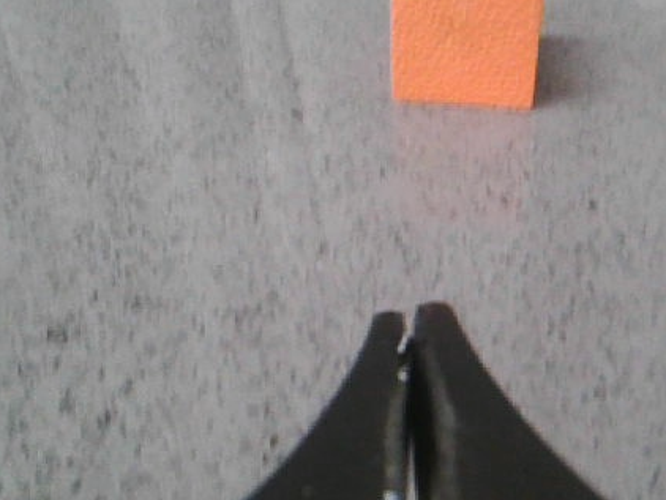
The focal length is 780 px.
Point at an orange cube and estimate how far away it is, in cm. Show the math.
Position in the image: (466, 10)
Edges: (391, 10), (543, 15)
Span in pixels = √((543 - 391)² + (15 - 10)²) = 152 px
Physical span ≈ 5.9 cm
Distance from the camera = focal length · physical span / span in pixels = 780 · 5.9 / 152 = 30.3 cm
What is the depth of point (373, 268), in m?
0.235
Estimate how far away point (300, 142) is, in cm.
30.0
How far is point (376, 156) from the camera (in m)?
0.293
